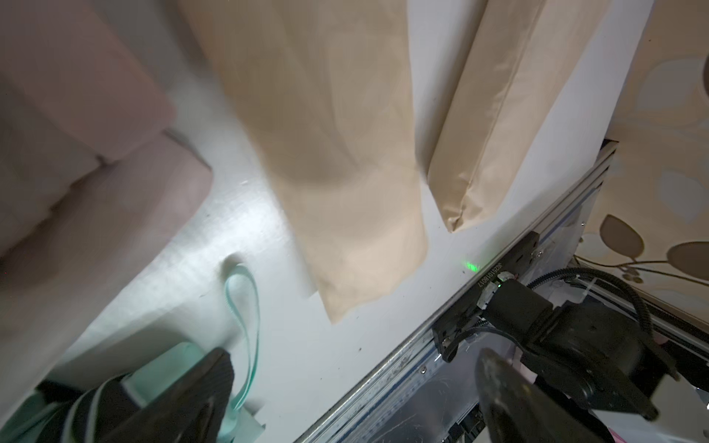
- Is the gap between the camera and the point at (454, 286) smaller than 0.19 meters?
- no
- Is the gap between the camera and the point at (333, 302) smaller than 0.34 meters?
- yes
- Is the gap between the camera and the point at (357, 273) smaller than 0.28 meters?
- yes
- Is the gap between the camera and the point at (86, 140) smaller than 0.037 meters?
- no
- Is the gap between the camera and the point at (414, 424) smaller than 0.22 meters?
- no
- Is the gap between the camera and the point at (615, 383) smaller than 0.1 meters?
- no
